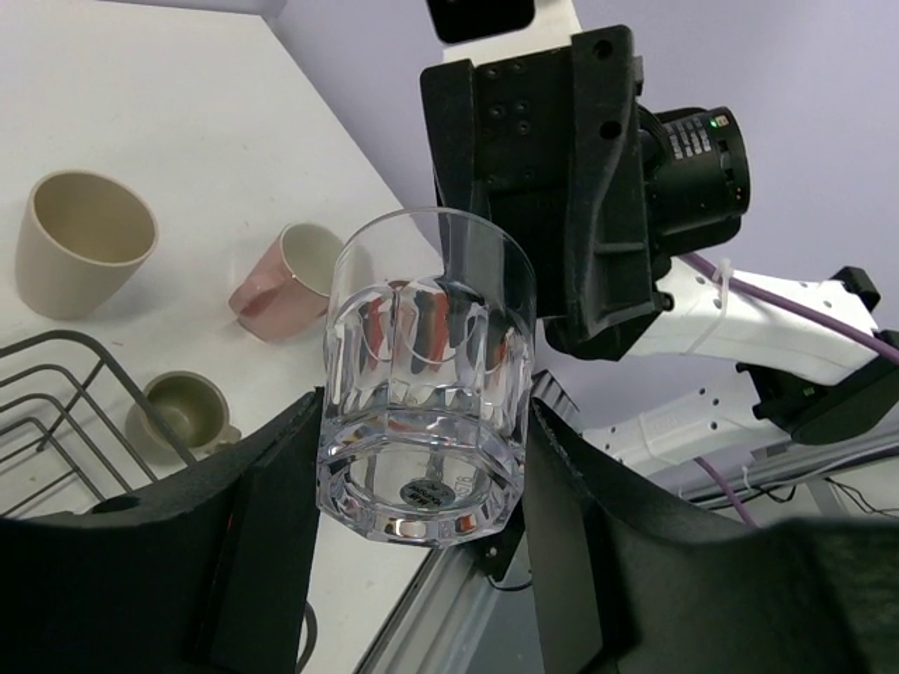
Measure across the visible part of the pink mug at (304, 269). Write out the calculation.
Real span ~ 12.5 cm
Opposite edges: (254, 333), (333, 234)
Span in the image = sqrt((333 - 254)**2 + (333 - 234)**2) = 127 px
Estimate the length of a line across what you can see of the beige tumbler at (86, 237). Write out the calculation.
Real span ~ 11.2 cm
Opposite edges: (65, 317), (103, 178)
Span in the image = sqrt((103 - 65)**2 + (317 - 178)**2) = 144 px
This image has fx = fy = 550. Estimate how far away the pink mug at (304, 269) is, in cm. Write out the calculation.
Distance = focal length * real span / span in the image = 550 * 12.5 / 127 = 54.1 cm
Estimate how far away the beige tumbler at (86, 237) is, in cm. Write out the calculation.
Distance = focal length * real span / span in the image = 550 * 11.2 / 144 = 42.8 cm
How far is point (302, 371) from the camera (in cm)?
57.3
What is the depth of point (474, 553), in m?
0.628
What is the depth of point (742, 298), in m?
0.371
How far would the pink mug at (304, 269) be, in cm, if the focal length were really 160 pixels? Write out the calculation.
Distance = focal length * real span / span in the image = 160 * 12.5 / 127 = 15.7 cm
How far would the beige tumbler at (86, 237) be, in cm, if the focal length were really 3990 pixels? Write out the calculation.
Distance = focal length * real span / span in the image = 3990 * 11.2 / 144 = 310.3 cm
